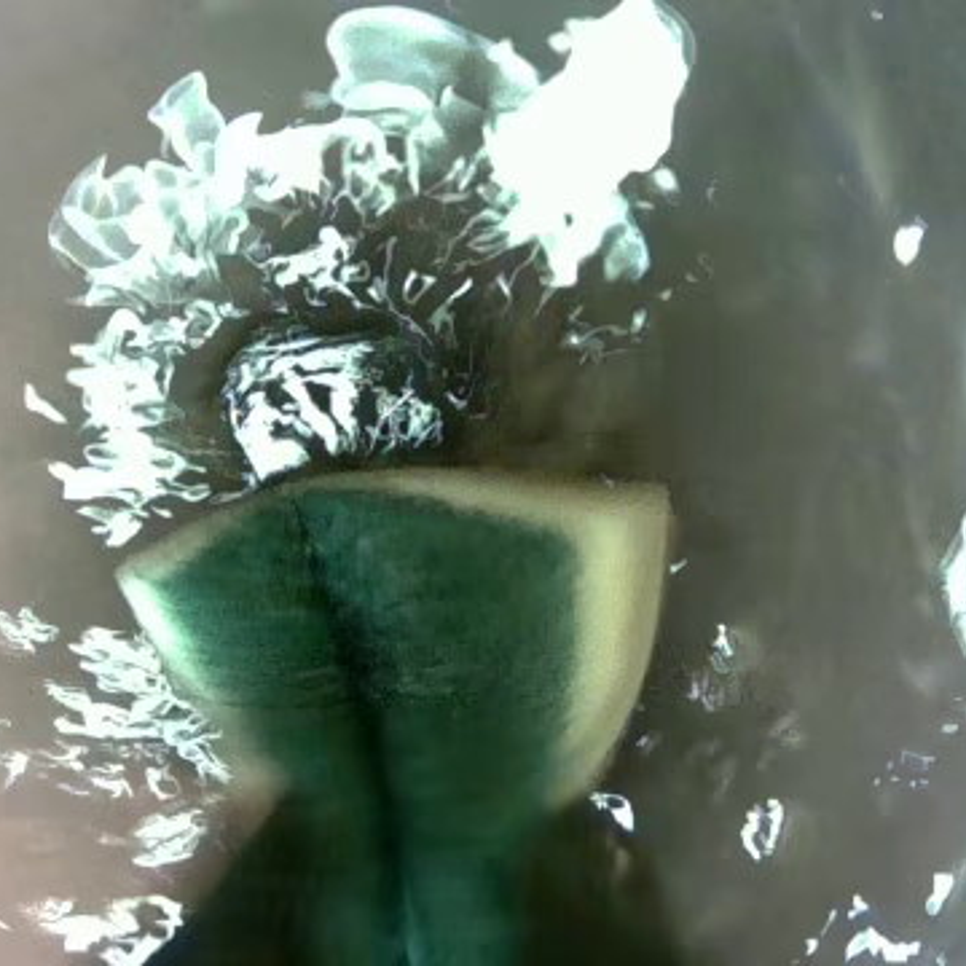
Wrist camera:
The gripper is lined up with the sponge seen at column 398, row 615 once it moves 1 mm to the left and 22 mm up.
